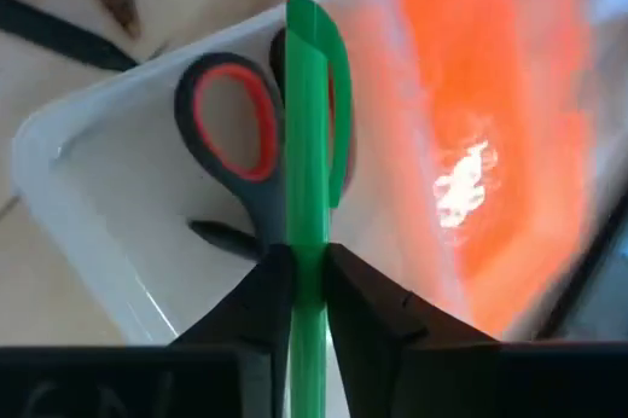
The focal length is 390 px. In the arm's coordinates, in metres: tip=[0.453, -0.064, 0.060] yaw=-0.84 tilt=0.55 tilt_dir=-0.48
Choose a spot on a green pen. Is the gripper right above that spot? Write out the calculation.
Green pen: at (306, 164)
Where the gripper would land: (229, 221)
Offset right in the picture ≈ -0.007 m, after correcting for the viewing angle (in raw pixels, the point is right of the landing spot)
Offset up in the picture ≈ 0.028 m
Picture right, in the arm's axes = (cos(yaw), sin(yaw)) = (cos(-0.84), sin(-0.84)) = (0.667, -0.745)
Picture up, in the arm's axes = (-sin(yaw), cos(yaw)) = (0.745, 0.667)
Move = offset right × picture right + offset up × picture up = -0.007 × (0.667, -0.745) + 0.028 × (0.745, 0.667) = (0.016, 0.024) m
New position = tip + move = (0.453, -0.064) + (0.016, 0.024) = (0.469, -0.040) m
Length of the move = √(0.016² + 0.024²) = 0.029 m
Lined up (within 0.02 m)? 0.029 ≥ 0.02, so no
